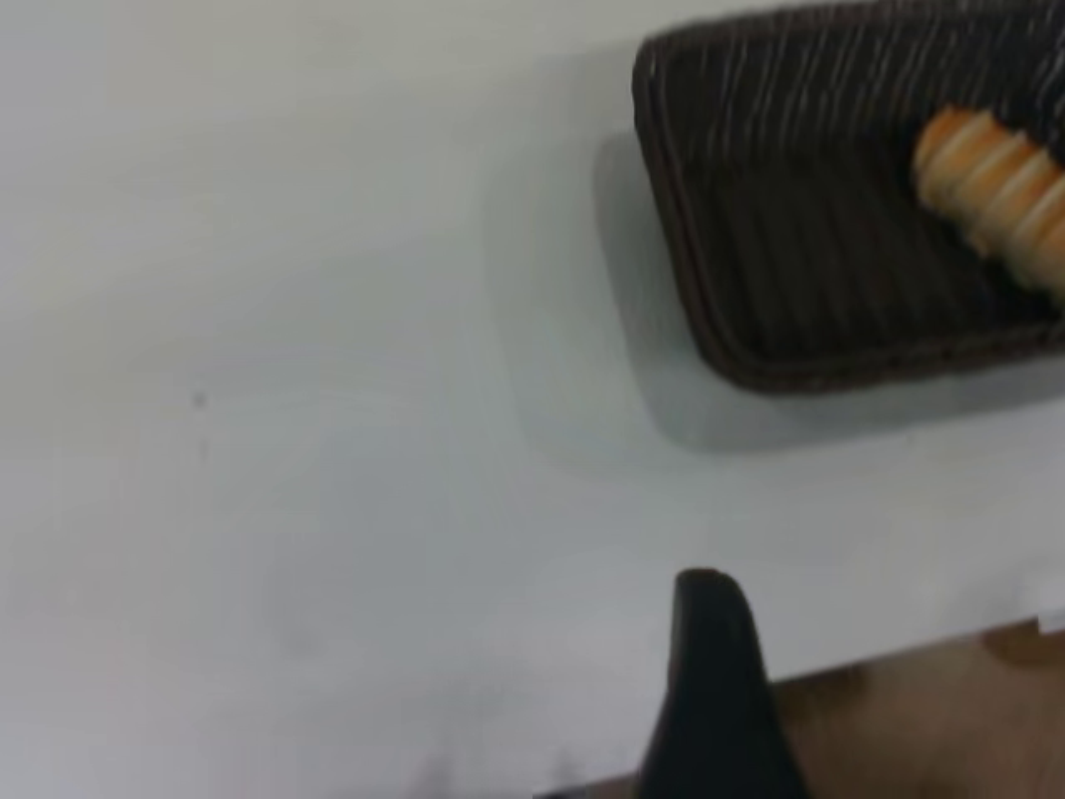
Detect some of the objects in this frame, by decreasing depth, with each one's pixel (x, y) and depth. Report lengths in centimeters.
- dark brown basket: [777, 145], 57.7 cm
- bread roll: [1000, 188], 53.4 cm

